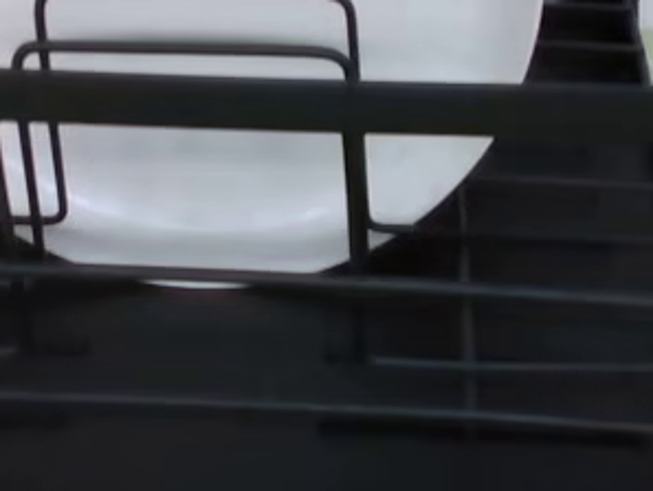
Of the spot at (621, 203) and the spot at (165, 478), the one with the larger depth is the spot at (621, 203).
Measured from the camera, the spot at (574, 393) is thirty-five centimetres away.
In the depth comparison of the spot at (247, 461) and the spot at (511, 269), the closer one is the spot at (247, 461).
